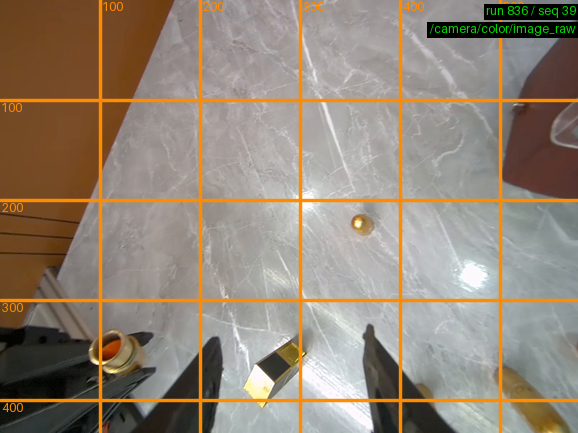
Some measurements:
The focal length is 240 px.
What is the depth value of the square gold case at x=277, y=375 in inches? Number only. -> 8.4
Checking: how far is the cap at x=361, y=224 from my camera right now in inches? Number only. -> 9.0
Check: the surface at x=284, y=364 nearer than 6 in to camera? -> no
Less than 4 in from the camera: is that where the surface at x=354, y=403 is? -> no
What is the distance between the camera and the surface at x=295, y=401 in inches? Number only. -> 10.4
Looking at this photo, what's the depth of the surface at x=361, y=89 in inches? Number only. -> 11.3
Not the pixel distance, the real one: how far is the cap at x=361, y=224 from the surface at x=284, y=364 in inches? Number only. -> 5.6
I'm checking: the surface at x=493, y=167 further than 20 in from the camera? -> no
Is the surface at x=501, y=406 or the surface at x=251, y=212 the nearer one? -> surface at x=501, y=406
